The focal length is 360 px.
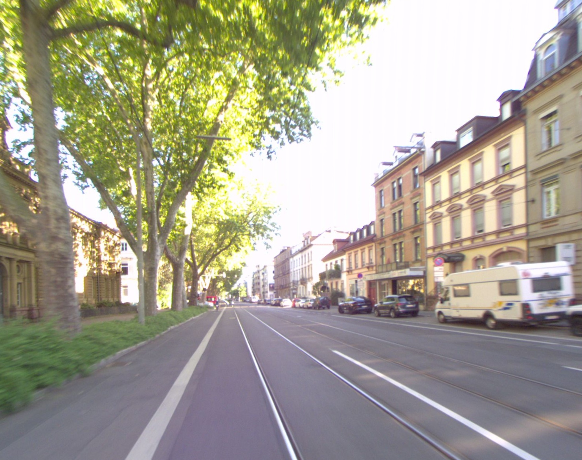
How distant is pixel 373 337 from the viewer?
13.8 metres

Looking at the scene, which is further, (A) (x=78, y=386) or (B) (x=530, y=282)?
(B) (x=530, y=282)

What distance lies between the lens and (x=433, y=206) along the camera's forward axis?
32.6 meters

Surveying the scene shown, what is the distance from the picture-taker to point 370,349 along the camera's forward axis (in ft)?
34.7

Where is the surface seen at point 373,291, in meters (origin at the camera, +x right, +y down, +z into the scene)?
(10.12, 7.86, 44.54)

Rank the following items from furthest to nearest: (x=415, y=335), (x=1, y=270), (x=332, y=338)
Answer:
(x=1, y=270) > (x=415, y=335) > (x=332, y=338)

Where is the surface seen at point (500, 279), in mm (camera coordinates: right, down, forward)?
(8907, 2235, 15765)

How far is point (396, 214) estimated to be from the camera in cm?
3998

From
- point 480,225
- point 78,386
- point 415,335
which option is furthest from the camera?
point 480,225

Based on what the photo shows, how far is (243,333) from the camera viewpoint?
53.3ft

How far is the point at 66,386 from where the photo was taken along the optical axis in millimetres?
6199

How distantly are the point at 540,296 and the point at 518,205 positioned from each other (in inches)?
428

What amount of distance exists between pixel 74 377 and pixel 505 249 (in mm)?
25429

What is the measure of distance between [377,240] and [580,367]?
3588cm

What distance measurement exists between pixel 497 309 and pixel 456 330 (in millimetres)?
2099

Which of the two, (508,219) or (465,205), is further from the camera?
(465,205)

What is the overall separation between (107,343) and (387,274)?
30884 mm

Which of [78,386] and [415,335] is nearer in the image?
[78,386]

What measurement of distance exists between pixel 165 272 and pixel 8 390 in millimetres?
66922

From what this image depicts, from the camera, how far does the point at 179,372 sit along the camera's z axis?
25.0 feet

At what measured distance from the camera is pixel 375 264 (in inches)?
1717

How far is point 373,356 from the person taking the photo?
940cm

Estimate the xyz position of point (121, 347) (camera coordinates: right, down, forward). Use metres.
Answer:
(-5.24, 3.58, 10.22)
